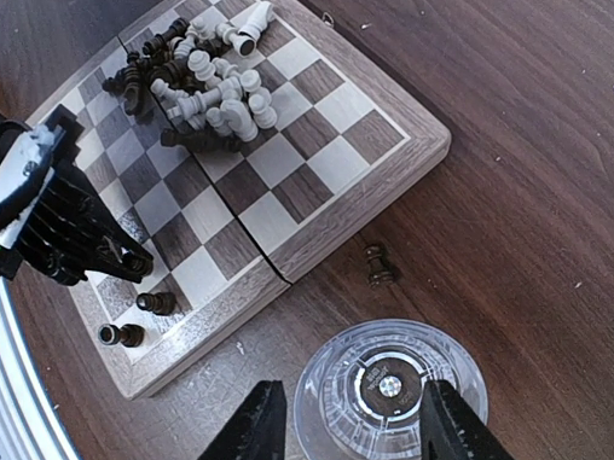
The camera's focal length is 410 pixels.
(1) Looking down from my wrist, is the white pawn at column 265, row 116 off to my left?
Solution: yep
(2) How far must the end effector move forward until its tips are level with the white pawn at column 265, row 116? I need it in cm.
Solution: 20 cm
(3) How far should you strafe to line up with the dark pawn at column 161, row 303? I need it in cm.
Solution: left: 12 cm
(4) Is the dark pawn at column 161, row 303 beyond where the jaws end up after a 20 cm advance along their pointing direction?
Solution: nope
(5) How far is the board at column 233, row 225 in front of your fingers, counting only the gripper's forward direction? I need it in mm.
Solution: 163 mm
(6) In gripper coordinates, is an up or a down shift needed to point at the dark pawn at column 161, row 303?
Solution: down
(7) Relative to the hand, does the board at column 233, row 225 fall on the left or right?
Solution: left
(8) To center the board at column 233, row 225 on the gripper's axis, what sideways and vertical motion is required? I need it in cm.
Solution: left: 7 cm, then down: 4 cm
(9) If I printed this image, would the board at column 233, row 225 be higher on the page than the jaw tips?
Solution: yep
